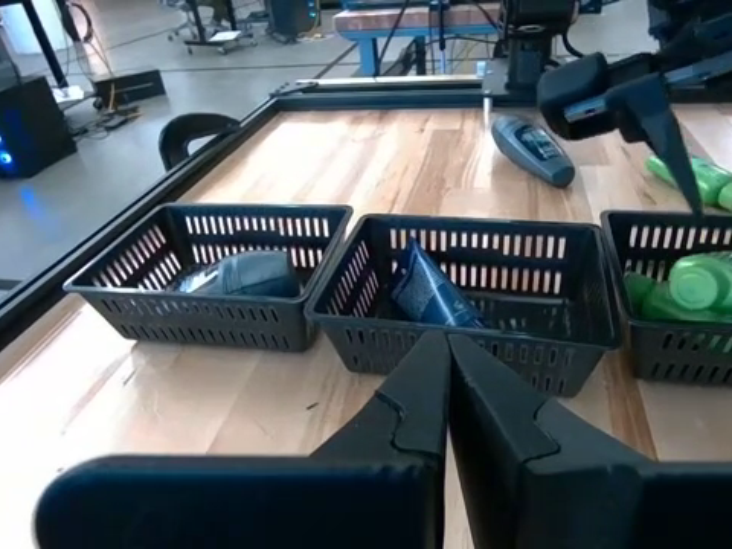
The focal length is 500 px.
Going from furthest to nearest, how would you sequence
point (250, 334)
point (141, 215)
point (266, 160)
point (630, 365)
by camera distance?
point (266, 160) > point (141, 215) > point (250, 334) > point (630, 365)

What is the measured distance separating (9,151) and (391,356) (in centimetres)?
395.0

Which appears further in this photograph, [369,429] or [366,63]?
[366,63]

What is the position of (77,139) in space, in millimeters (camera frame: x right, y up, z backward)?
(-2299, 1077, -4106)

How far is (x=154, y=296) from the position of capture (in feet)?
1.00

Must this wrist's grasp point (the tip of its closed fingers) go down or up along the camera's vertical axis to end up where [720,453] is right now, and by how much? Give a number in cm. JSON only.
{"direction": "down", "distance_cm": 6.6}

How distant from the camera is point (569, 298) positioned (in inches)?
12.57

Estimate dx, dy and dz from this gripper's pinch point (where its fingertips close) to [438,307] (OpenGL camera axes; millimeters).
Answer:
(25, 1, -185)

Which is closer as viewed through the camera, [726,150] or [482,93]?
[726,150]

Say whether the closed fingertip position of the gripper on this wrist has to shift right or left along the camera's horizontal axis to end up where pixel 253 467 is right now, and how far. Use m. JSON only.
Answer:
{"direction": "left", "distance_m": 0.026}

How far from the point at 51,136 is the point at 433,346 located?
168.48 inches

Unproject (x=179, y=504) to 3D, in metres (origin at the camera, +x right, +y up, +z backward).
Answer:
(-0.013, -0.016, -0.036)

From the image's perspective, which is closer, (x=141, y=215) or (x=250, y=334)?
(x=250, y=334)

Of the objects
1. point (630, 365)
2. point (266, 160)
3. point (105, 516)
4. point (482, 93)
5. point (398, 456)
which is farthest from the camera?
point (482, 93)

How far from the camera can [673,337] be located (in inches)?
9.11

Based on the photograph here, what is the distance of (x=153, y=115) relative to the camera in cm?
449.2

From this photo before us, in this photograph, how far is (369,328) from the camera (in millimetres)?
256

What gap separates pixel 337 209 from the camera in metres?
0.36

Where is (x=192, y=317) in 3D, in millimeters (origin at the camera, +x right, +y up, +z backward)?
(-106, -27, -312)

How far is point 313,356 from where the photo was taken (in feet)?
1.04

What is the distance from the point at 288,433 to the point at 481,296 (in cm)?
15.7

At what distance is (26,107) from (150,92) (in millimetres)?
1722

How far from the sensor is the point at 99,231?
45.4 cm

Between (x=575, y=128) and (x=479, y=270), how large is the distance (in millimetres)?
111

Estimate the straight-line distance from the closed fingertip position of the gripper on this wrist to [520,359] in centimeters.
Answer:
14.7

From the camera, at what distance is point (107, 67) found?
5308 millimetres

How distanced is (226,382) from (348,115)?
0.52 metres
